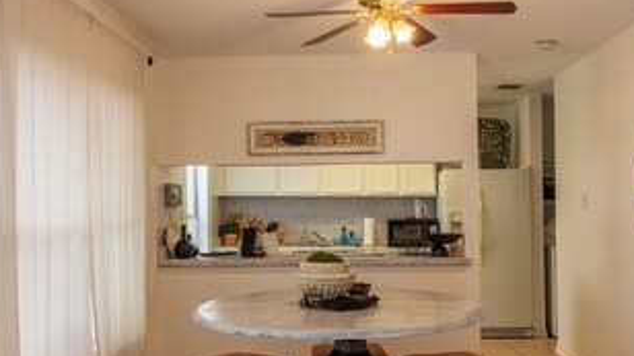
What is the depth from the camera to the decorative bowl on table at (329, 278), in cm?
318.4
